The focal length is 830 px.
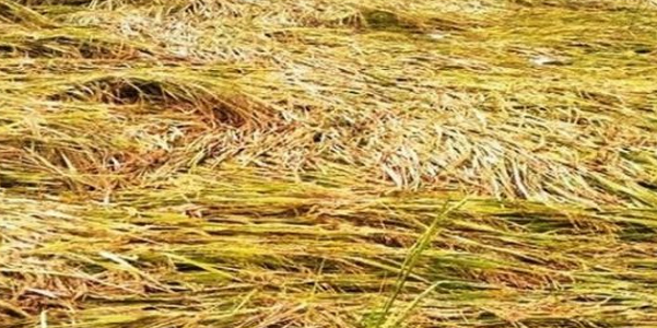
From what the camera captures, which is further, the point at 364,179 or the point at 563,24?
the point at 563,24

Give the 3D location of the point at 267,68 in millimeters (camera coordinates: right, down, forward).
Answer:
(-251, -394, 3382)

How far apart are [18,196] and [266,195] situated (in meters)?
0.63

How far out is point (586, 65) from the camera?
3.49m

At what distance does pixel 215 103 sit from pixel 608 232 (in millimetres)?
1469

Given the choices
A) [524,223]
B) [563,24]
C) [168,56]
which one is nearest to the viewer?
[524,223]

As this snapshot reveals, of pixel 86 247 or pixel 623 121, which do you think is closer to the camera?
pixel 86 247

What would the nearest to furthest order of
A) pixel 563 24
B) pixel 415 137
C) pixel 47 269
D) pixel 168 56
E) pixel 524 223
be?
pixel 47 269 < pixel 524 223 < pixel 415 137 < pixel 168 56 < pixel 563 24

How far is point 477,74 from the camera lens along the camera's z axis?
331 centimetres

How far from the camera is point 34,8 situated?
4386mm

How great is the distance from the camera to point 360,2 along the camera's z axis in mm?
4813

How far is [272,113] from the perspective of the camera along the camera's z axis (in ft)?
9.27

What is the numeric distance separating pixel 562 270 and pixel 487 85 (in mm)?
1443

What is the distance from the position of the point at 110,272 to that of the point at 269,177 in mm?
643

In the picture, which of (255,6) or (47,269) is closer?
(47,269)

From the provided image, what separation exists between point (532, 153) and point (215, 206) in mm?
944

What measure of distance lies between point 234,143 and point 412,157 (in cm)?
56

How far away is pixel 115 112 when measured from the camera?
2.79 metres

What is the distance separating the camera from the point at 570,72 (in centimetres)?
334

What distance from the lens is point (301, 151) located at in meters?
2.48

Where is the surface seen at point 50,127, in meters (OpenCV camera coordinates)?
(-0.85, -0.11, 2.54)

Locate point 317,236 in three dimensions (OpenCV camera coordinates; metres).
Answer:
(-0.02, 0.17, 1.91)

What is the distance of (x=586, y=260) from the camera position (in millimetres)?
1833
